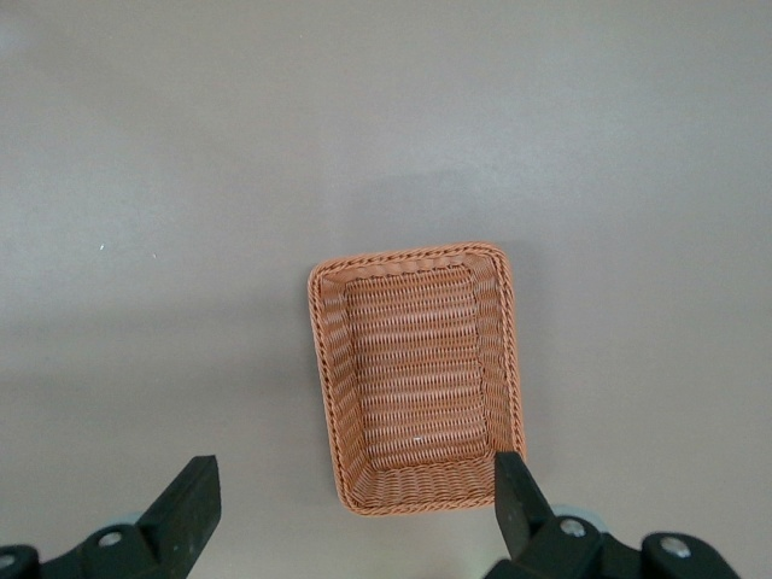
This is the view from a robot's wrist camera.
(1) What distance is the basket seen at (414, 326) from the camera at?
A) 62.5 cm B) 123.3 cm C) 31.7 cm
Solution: A) 62.5 cm
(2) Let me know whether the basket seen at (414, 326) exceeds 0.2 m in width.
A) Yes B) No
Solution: A) Yes
